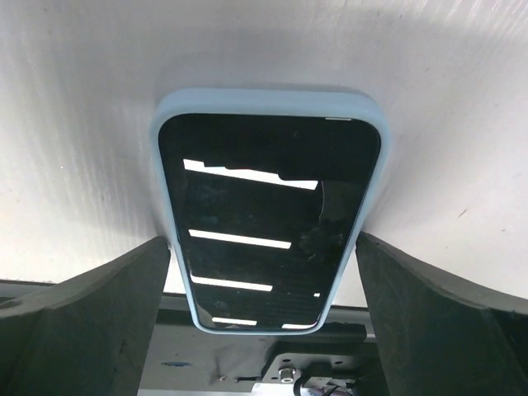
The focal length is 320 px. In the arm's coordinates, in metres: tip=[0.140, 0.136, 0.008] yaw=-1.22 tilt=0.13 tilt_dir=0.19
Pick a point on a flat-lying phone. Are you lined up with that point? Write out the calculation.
Flat-lying phone: pixel (268, 219)
Going straight down, the gripper lands at: (262, 240)
Offset right in the picture ≈ 0.003 m
Offset up in the picture ≈ 0.026 m
Picture right, in the arm's axes = (cos(yaw), sin(yaw)) = (cos(-1.22), sin(-1.22)) = (0.344, -0.939)
Picture up, in the arm's axes = (-sin(yaw), cos(yaw)) = (0.939, 0.344)
Move = offset right * picture right + offset up * picture up = 0.003 * (0.344, -0.939) + 0.026 * (0.939, 0.344) = (0.025, 0.006) m
New position = tip + move = (0.140, 0.136) + (0.025, 0.006) = (0.165, 0.142) m
Length of the move = sqrt(0.025^2 + 0.006^2) = 0.026 m
Lined up (within 0.02 m)? 0.026 >= 0.02, so no
